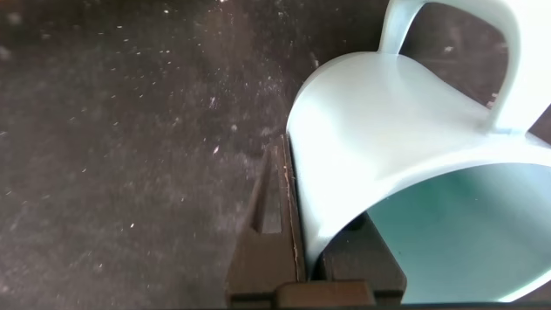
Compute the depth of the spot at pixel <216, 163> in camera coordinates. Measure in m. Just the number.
0.17
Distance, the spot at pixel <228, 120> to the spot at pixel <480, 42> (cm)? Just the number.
15
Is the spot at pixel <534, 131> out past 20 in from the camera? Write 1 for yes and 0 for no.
0
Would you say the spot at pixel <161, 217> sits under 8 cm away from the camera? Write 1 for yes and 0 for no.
0
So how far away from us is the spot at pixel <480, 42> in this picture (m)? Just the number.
0.16
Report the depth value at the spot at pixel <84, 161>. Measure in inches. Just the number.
6
